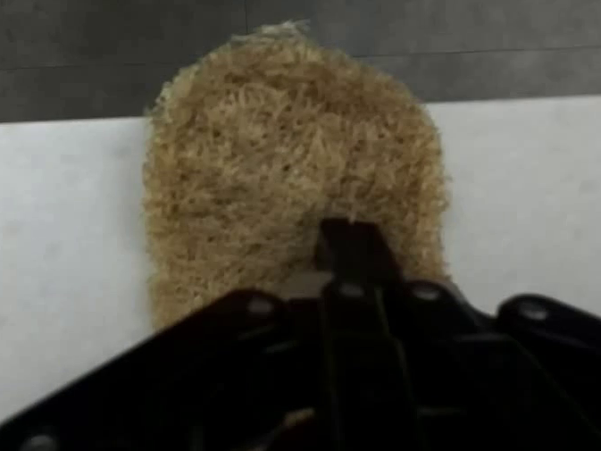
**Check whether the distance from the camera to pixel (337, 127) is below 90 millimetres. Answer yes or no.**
No

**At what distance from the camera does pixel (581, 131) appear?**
Roughly 187 millimetres

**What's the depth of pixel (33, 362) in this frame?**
Roughly 175 millimetres

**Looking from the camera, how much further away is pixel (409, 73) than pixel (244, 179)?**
Roughly 942 millimetres

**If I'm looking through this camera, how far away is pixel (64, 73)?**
Roughly 1024 millimetres

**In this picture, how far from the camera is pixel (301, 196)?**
Roughly 166 millimetres

